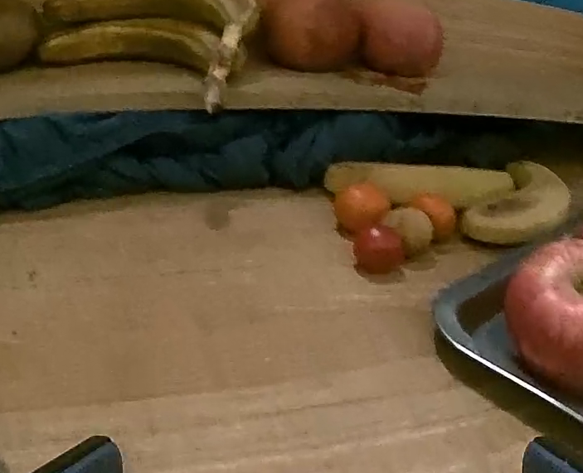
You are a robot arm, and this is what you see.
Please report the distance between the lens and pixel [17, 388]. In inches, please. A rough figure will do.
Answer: approx. 9 inches
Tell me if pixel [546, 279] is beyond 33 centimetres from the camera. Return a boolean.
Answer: false
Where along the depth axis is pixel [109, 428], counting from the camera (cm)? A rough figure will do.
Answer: approx. 21 centimetres
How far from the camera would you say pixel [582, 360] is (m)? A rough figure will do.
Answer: approx. 0.22 metres
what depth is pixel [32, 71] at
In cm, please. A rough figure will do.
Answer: approx. 38 centimetres
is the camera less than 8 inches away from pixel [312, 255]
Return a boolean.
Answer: false
